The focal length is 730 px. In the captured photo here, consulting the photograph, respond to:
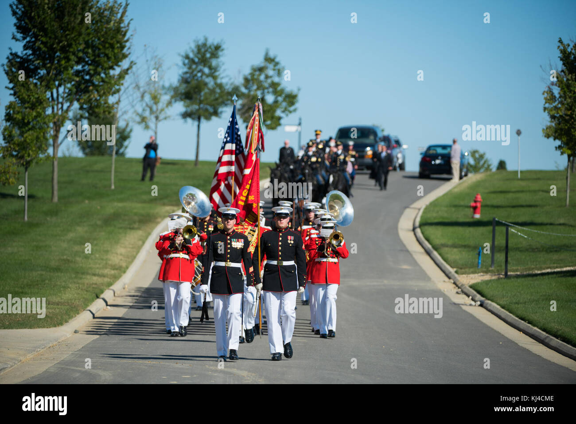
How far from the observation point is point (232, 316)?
998 cm

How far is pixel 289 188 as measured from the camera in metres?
24.4

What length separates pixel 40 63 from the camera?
27156 millimetres

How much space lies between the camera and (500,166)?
73.8 m

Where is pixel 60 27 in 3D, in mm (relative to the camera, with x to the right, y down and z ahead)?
(-8355, -6785, 26781)

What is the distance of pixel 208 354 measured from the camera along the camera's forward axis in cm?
1030

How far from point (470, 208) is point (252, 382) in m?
23.0

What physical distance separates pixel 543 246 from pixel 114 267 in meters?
12.3

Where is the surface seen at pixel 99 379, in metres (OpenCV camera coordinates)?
(-2.17, 1.93, 8.41)

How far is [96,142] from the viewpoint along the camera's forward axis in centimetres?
7894

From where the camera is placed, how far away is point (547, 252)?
67.1ft

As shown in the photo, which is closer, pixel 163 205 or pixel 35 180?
pixel 163 205

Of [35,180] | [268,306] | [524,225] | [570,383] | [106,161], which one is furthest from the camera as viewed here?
[106,161]

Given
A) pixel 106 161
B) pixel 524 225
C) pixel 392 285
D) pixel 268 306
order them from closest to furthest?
pixel 268 306 → pixel 392 285 → pixel 524 225 → pixel 106 161

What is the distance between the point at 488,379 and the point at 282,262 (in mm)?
3260

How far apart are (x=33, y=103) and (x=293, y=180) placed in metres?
9.16

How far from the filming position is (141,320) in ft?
44.1

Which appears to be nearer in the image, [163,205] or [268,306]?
[268,306]

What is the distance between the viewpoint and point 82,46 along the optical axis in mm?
27156

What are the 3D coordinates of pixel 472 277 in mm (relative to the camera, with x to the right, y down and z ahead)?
(4591, 1624, 18188)

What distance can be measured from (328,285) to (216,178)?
13.3ft

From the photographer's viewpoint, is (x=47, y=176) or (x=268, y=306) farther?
(x=47, y=176)

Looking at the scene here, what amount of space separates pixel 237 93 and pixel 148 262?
2688 cm
